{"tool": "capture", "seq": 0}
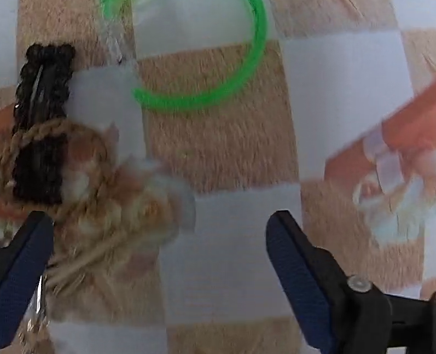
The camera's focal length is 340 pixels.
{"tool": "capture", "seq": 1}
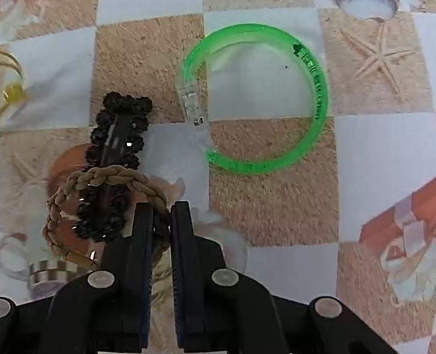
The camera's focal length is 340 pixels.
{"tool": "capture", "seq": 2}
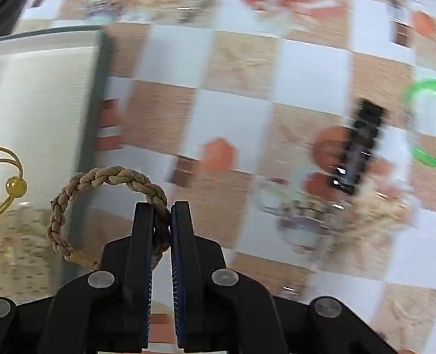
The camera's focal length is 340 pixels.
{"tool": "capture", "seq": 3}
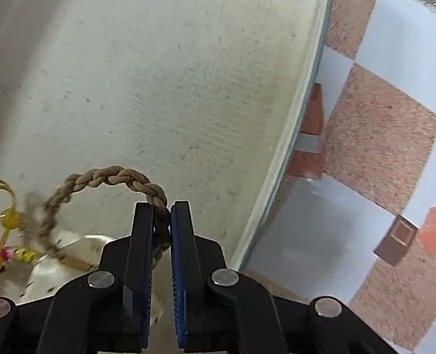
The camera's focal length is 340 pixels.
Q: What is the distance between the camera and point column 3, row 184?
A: Point column 3, row 184 sits about 18.0 centimetres away.
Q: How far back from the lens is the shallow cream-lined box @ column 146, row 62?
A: Around 17.6 centimetres.
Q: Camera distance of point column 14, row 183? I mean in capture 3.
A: Roughly 18.2 centimetres from the viewpoint.
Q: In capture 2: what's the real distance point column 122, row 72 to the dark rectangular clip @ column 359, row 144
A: Approximately 23.0 centimetres.
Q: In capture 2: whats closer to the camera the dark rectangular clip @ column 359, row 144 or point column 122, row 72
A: The dark rectangular clip @ column 359, row 144 is closer.
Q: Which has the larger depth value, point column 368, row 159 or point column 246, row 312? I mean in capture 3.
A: Point column 368, row 159 sits farther back.
